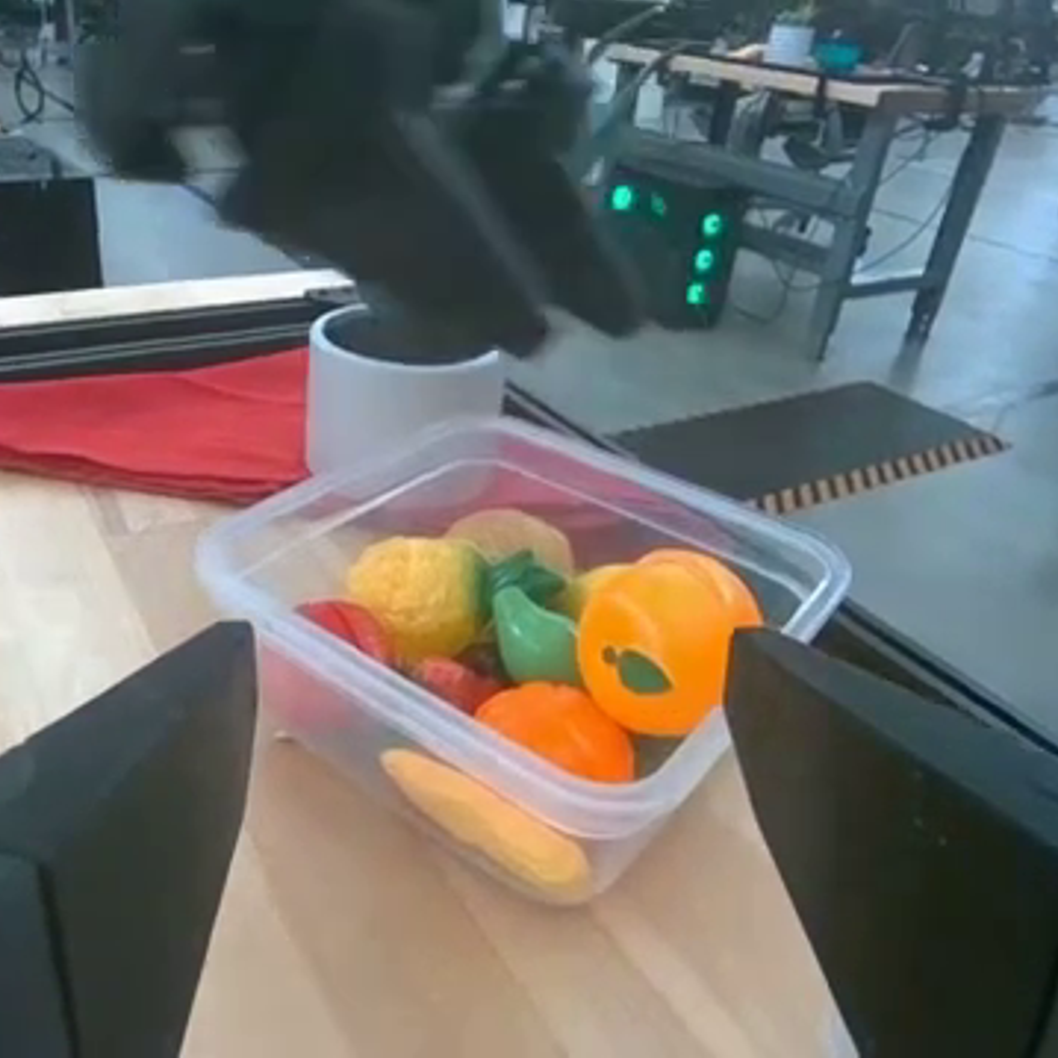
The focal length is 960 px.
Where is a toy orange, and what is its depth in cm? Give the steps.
Location: (661, 617)
Endpoints: (618, 720), (703, 555)
Apparent size = √((703 − 618)² + (720 − 555)²) = 186 px
Actual size ≈ 5.8 cm
Distance from the camera = focal length × actual size / apparent size = 960 × 5.8 / 186 = 29.9 cm
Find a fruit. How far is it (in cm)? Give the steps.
Location: (537, 714)
Endpoints: (505, 692), (633, 765)
Apparent size = √((633 − 505)² + (765 − 692)²) = 147 px
Actual size ≈ 4.5 cm
Distance from the camera = focal length × actual size / apparent size = 960 × 4.5 / 147 = 29.4 cm
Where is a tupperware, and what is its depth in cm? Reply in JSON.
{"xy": [552, 832], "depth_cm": 25.9}
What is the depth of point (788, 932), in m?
0.280
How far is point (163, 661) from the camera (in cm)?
9.4
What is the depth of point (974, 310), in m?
3.625
